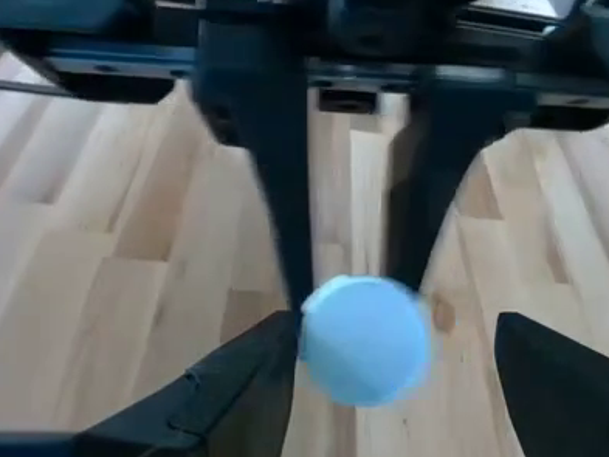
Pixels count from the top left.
Give your best guess for how wide the white cap is. Give it in centimeters. Answer: 2.6 cm
From the camera, how far is the white cap, in centimeters? Answer: 10.1 cm
